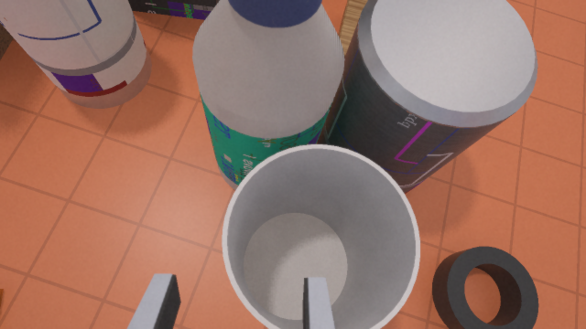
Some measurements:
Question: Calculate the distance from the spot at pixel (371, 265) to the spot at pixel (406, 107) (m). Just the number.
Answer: 0.081

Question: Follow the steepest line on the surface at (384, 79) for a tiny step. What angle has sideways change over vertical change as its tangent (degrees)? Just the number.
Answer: 45

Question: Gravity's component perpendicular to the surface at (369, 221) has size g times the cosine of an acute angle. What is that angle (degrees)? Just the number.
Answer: 87

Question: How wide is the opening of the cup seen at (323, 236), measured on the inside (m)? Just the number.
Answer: 0.067

